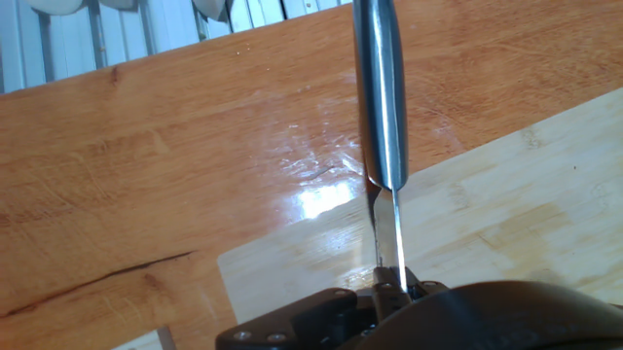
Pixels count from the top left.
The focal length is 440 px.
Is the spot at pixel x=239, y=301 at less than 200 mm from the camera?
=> No.
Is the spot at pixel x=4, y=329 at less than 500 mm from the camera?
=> Yes.
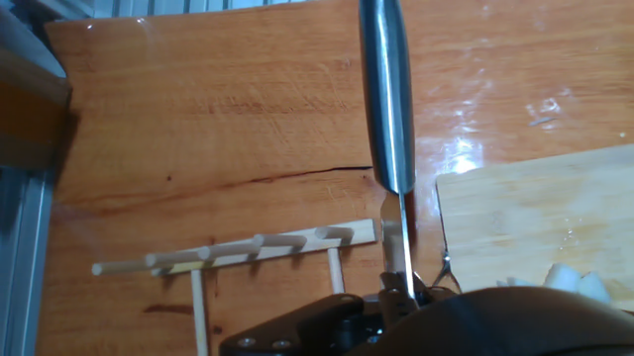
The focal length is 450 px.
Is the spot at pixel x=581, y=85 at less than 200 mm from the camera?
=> No.
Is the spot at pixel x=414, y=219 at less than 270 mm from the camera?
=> No.
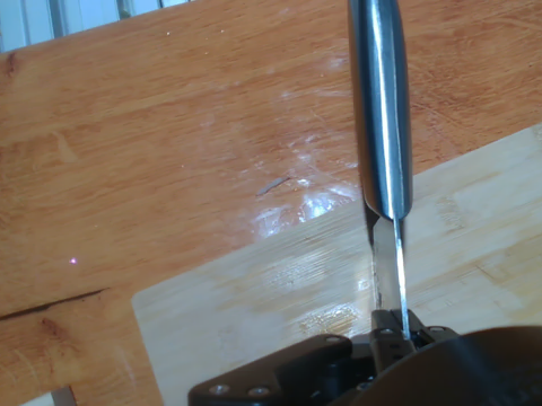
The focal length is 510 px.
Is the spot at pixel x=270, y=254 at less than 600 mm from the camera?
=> Yes.
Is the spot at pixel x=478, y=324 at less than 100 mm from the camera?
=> No.
